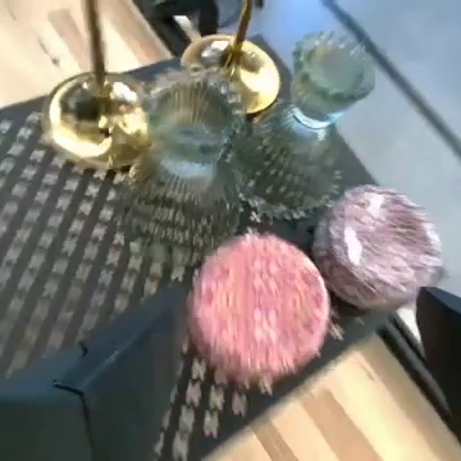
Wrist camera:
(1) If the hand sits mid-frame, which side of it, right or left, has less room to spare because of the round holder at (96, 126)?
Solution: Left
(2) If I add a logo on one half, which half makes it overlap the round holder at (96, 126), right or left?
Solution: Left
